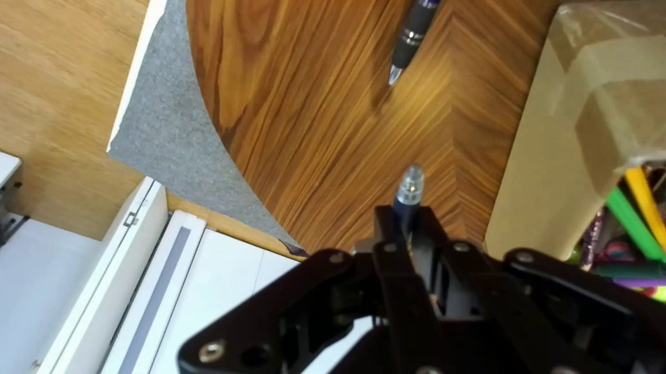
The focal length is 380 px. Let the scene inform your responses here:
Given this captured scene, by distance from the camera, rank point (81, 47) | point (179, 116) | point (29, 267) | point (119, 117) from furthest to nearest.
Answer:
1. point (29, 267)
2. point (81, 47)
3. point (119, 117)
4. point (179, 116)

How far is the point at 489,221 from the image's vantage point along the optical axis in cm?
33.6

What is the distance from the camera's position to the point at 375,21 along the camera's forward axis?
21.0 centimetres

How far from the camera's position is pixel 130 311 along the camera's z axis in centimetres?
173.7

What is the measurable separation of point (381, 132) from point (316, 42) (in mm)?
79

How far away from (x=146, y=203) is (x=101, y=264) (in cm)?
33.3

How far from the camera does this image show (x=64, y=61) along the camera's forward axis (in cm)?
133.7

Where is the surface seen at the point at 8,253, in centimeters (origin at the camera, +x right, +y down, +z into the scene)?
(-180.0, 35.9, 210.7)

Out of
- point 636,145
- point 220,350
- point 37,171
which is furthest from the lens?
point 37,171

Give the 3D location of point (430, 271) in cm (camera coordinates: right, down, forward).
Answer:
(3.4, 3.0, 13.7)

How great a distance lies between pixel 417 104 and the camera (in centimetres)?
25.0

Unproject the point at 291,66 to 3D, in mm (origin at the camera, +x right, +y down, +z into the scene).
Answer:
(-27, -77, 239)

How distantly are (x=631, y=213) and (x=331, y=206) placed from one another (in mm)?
217

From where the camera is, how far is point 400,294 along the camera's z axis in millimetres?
95

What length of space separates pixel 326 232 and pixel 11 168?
2.05 metres

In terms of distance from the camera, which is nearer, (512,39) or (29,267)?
(512,39)

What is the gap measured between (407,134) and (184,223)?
1993 mm

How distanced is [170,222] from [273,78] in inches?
77.99

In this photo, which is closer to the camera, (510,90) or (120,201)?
(510,90)

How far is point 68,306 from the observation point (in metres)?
1.42

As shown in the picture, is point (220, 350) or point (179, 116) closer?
point (220, 350)

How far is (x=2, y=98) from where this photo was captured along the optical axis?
151.4 cm

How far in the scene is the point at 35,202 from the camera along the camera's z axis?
6.937 ft
